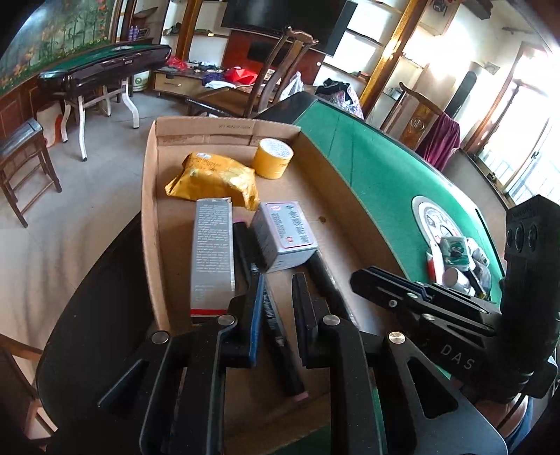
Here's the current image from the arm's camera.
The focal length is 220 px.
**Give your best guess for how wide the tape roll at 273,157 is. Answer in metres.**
0.039 m

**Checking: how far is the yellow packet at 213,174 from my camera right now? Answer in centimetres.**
17.4 cm

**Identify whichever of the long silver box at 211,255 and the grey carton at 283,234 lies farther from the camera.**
The grey carton

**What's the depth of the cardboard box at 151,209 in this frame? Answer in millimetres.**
147 mm

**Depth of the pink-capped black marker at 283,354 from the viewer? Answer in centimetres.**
12.5 cm

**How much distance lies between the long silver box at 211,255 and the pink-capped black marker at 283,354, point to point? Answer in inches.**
3.2 in

